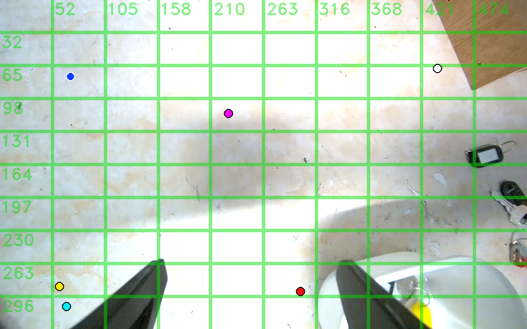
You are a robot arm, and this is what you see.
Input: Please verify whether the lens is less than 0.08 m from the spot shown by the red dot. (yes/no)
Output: no
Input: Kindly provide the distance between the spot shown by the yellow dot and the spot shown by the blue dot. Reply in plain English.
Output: Estimated: 0.210 m.
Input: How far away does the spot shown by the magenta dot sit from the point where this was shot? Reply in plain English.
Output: 0.221 m.
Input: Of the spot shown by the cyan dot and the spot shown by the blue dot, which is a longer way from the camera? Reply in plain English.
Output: Farther: the spot shown by the blue dot
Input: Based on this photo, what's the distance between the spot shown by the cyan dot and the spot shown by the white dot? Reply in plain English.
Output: Close to 0.511 m.
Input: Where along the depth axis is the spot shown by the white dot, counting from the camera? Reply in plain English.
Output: I'd estimate 0.259 m.
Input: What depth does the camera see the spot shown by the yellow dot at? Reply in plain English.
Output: It's 0.177 m away.
